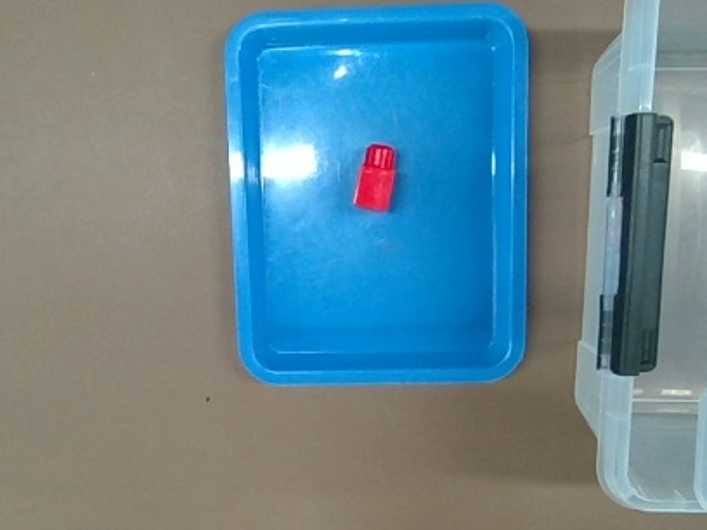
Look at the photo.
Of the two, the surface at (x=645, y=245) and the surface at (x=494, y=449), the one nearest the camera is the surface at (x=645, y=245).
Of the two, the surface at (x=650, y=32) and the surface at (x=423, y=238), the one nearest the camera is the surface at (x=650, y=32).
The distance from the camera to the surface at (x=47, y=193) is 647mm.
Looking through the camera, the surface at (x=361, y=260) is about 640mm away.
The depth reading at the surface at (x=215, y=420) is 657mm.
